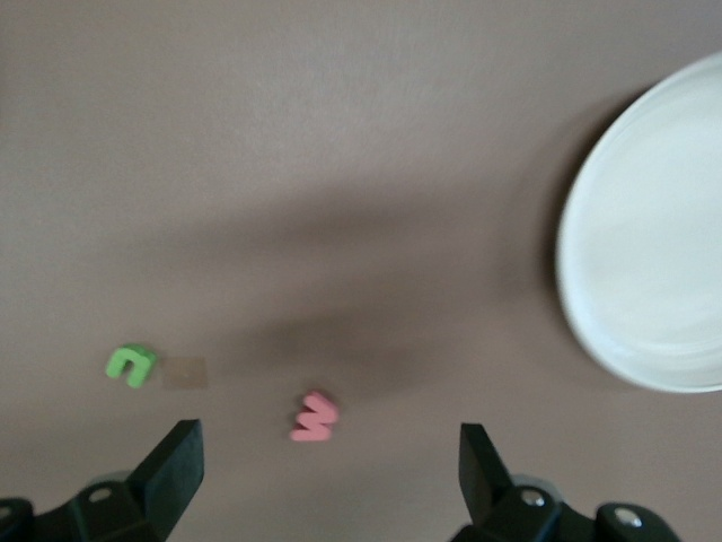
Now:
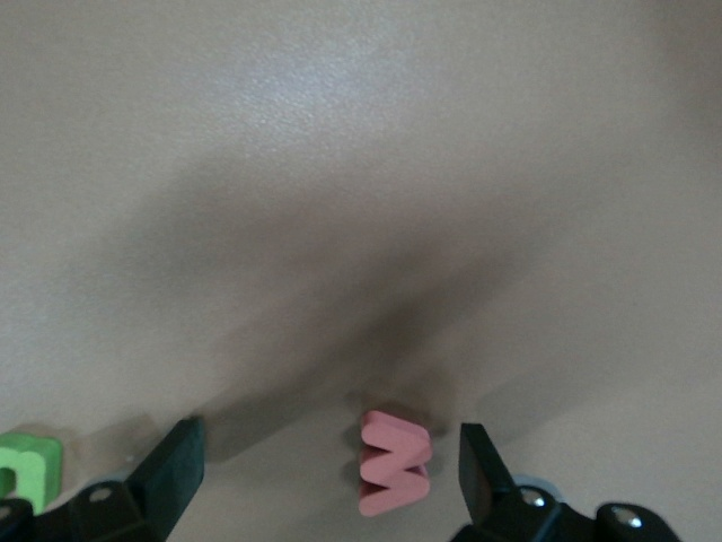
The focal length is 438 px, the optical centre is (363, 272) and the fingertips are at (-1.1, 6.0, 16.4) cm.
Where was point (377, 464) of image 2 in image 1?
[308, 417]
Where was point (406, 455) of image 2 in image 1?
[323, 416]
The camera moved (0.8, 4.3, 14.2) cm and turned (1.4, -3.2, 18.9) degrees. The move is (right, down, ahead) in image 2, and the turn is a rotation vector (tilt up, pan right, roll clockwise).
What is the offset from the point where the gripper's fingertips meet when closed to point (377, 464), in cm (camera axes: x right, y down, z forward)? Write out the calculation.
In image 1: (308, 417)
Lens distortion: small
With the camera's turn undone = (308, 417) rotated by (-1.4, 3.2, -18.9) degrees = (384, 435)
Disparity in y = 435 - 464 = -29 px
Pixels from centre = 435 - 272 = 163 px
Depth = (focal length * move down - pixels from centre * move ahead) / disparity = (438 * 4.3 - 163 * 14.2) / (-29) = (1883.4 - 2314.6) / (-29) = -431.2 / (-29) = 14.9 cm
Right of the camera = (x - centre x) * depth / focal length = (377 - 363) * 14.9 / 438 = 0.5 cm
Down from the camera = (y - centre y) * depth / focal length = (464 - 272) * 14.9 / 438 = 6.5 cm
Offset = (right, down, depth) - fingertips = (0.5, 6.5, 14.9) - (-1.1, 6.0, 16.4) = (1.6, 0.5, -1.5) cm
Between the fingers? yes
